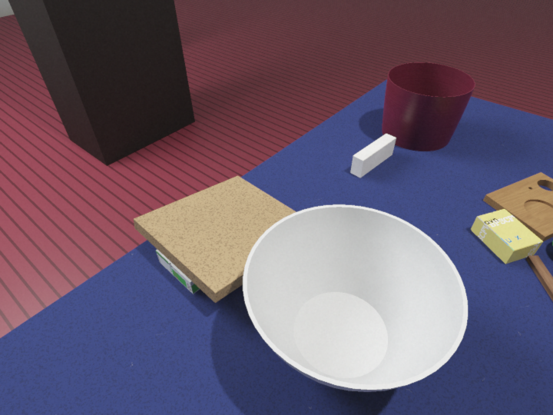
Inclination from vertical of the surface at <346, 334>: 90°
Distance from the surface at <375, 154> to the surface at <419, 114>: 4.2 inches
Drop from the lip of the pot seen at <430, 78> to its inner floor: 4.1 inches
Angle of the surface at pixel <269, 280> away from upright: 25°
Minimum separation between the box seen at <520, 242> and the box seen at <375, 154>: 7.4 inches
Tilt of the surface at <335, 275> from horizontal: 61°
